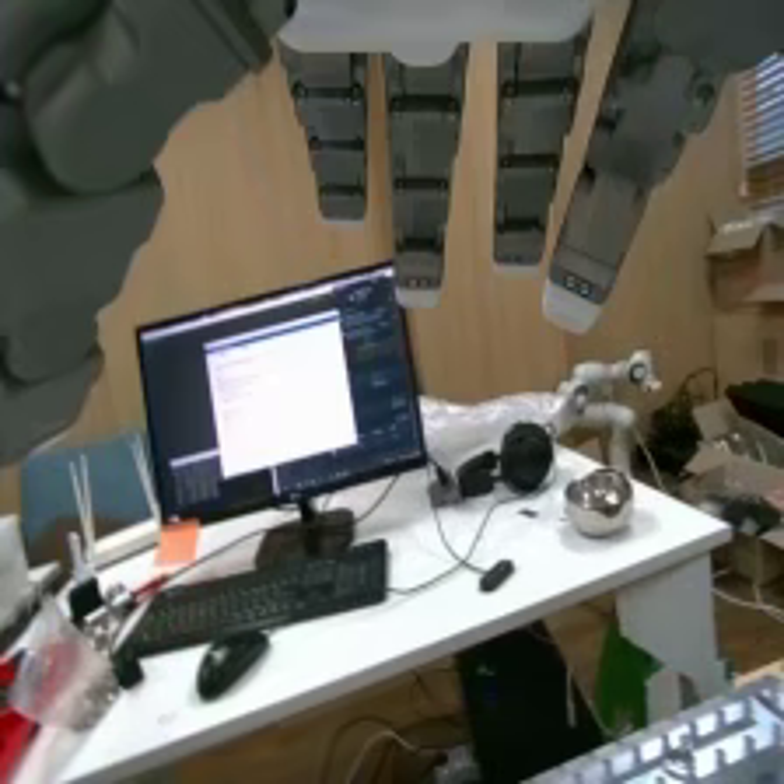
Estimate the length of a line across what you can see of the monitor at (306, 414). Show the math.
True size ≈ 53.9 cm
Edge pixels: (153, 443), (415, 395)
Apparent size = √((415 - 153)² + (443 - 395)²) = 266 px
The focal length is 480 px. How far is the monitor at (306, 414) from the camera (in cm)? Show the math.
Depth = focal length × true size / apparent size = 480 × 53.9 / 266 = 97.3 cm
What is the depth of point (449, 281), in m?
2.543
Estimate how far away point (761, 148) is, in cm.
268.3
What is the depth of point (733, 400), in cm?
229.2
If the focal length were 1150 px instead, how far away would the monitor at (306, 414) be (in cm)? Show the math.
Depth = focal length × true size / apparent size = 1150 × 53.9 / 266 = 233.0 cm
